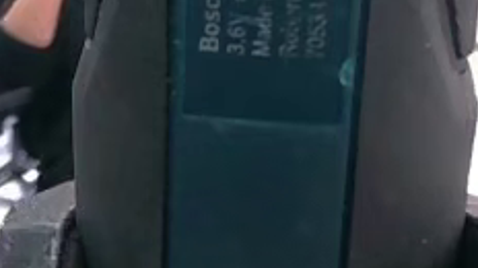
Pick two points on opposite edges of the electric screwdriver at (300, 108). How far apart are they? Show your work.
True span: about 3.5 cm
Endpoints: (75, 106), (474, 110)
Span in the image = sqrt((474 - 75)^2 + (110 - 106)^2) = 399 px
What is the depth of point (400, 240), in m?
0.069
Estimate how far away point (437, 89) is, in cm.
6.6
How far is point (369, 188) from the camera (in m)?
0.066
